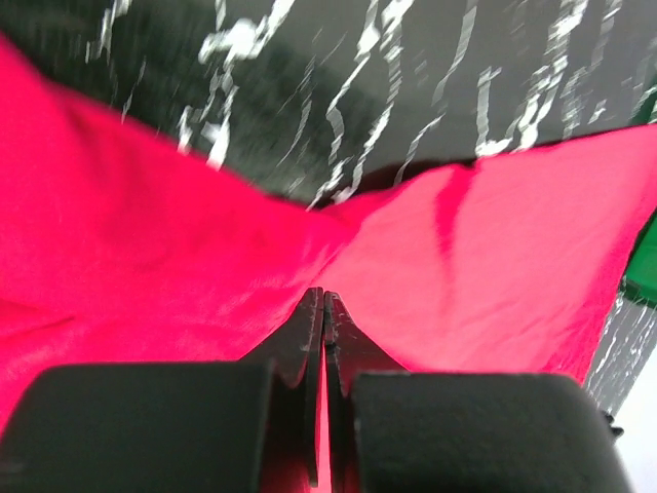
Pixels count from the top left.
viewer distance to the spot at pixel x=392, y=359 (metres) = 0.09
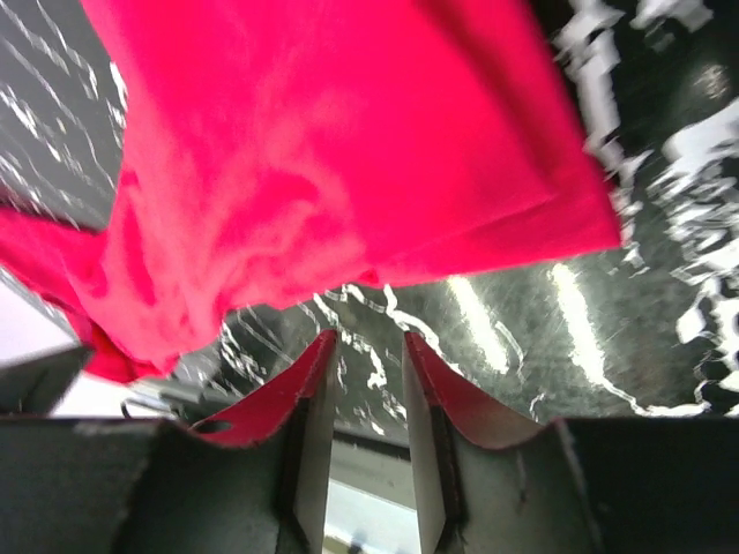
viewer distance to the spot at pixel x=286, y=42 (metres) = 0.13
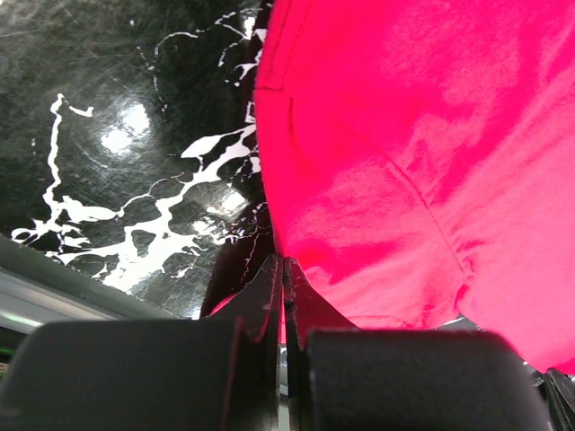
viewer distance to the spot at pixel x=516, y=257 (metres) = 0.25
